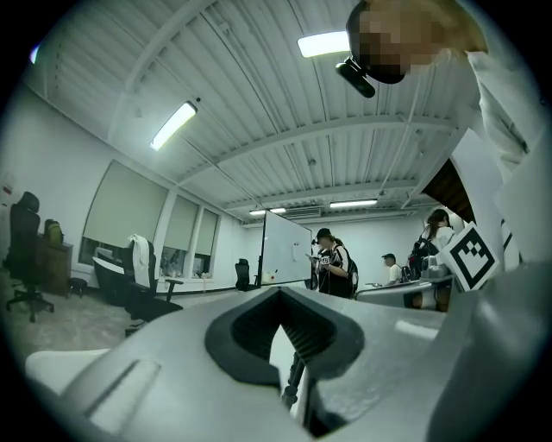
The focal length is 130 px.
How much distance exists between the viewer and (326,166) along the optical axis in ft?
7.538

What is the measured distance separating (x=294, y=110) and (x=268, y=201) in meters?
2.368

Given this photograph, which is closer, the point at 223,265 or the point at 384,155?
the point at 384,155

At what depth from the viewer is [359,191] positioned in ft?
8.549

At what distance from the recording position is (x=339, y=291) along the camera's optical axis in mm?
1210

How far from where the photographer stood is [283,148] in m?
2.000

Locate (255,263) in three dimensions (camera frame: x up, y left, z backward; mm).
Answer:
(-1489, 735, -4356)

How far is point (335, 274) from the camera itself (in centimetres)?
118.6

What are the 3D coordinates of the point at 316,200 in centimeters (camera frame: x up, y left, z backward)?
(57.6, -111.6, -359.5)

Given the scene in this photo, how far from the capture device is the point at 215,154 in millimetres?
2100

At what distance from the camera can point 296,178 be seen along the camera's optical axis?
2.747m

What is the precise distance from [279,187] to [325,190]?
1121mm

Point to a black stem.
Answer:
[293, 379]

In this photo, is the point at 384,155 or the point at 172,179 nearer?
the point at 384,155

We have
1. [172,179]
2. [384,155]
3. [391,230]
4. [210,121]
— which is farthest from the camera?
[391,230]

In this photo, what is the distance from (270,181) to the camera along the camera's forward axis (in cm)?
292.6

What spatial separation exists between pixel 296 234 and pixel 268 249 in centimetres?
61.1

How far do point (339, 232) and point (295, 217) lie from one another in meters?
1.464
